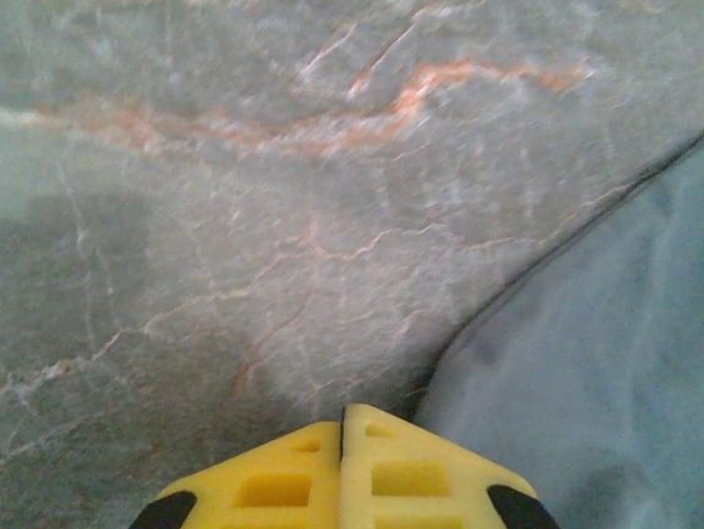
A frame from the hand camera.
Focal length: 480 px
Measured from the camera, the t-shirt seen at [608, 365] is eighteen centimetres away.
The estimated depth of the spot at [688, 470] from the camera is twenty-one centimetres.
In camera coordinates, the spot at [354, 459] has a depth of seven centimetres.
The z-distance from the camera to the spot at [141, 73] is ten centimetres.
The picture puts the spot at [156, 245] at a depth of ten centimetres.
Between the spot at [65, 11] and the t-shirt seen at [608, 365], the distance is twenty centimetres.
